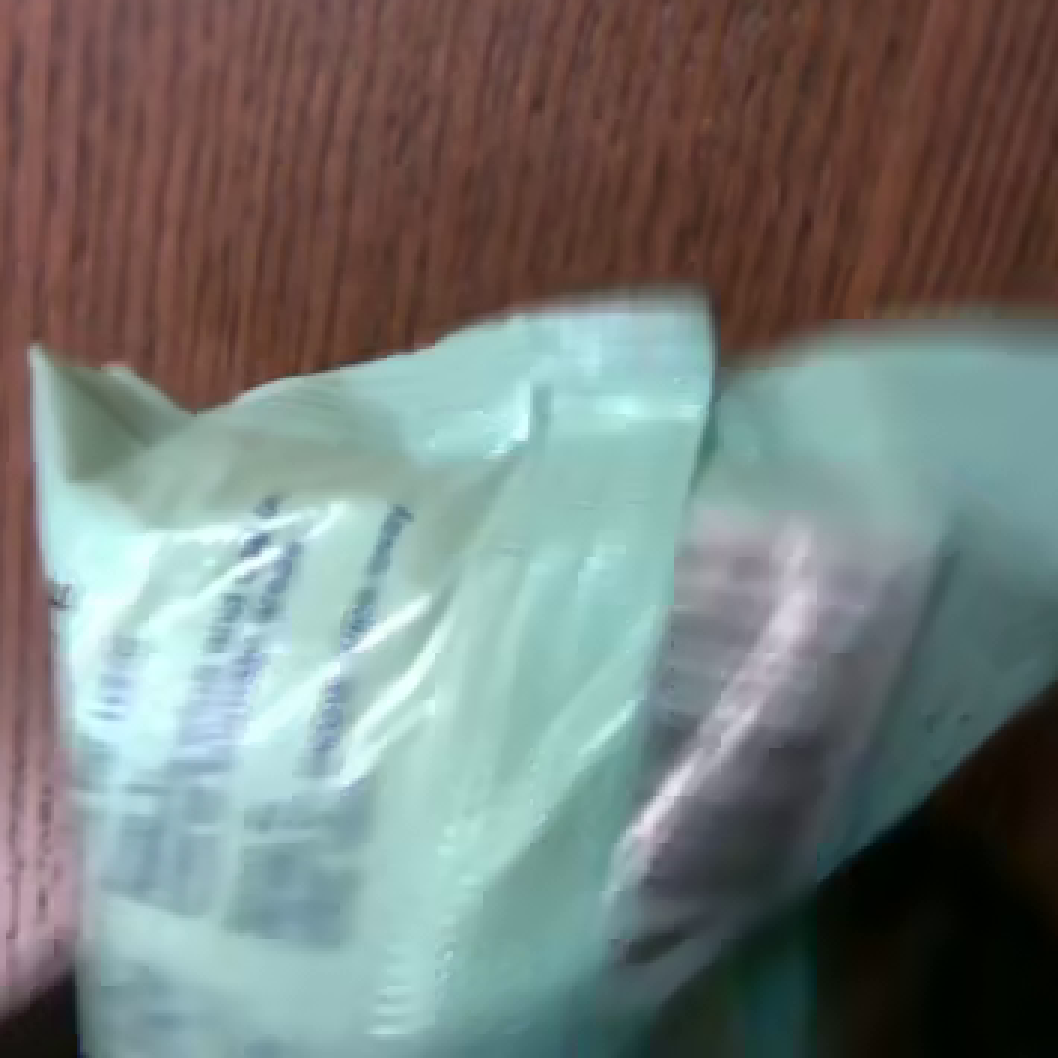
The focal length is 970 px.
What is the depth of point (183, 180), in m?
0.086
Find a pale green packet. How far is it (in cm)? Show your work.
Position in the image: (359, 555)
Edge pixels: (64, 717), (644, 673)
Span in the image = sqrt((644 - 64)^2 + (717 - 673)^2) = 582 px
Real span ≈ 3.4 cm
Depth = focal length * real span / span in the image = 970 * 3.4 / 582 = 5.7 cm
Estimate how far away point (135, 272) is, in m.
0.088
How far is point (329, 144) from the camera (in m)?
0.085
